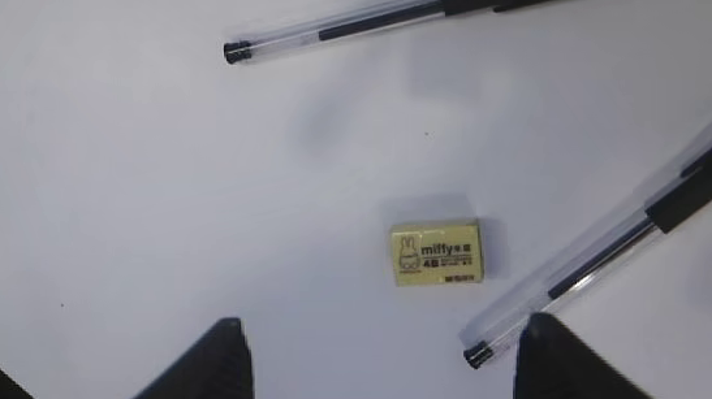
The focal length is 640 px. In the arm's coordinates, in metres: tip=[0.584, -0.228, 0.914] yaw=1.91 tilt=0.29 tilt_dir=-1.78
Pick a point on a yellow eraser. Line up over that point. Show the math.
Yellow eraser: pixel (436, 254)
Going straight down, the gripper lands at: (454, 181)
Offset right in the image ≈ -0.003 m
Offset up in the image ≈ -0.023 m
Image right, in the arm's axes = (cos(yaw), sin(yaw)) = (cos(1.91), sin(1.91)) = (-0.333, 0.943)
Image up, in the arm's axes = (-sin(yaw), cos(yaw)) = (-0.943, -0.333)
Move = offset right × image right + offset up × image up = -0.003 × (-0.333, 0.943) + (-0.023) × (-0.943, -0.333) = (0.023, 0.005) m
New position = tip + move = (0.584, -0.228) + (0.023, 0.005) = (0.607, -0.223) m
Distance to move = √(0.023² + 0.005²) = 0.024 m
Lined up to begin with (within 0.02 m)? 0.024 ≥ 0.02, so no
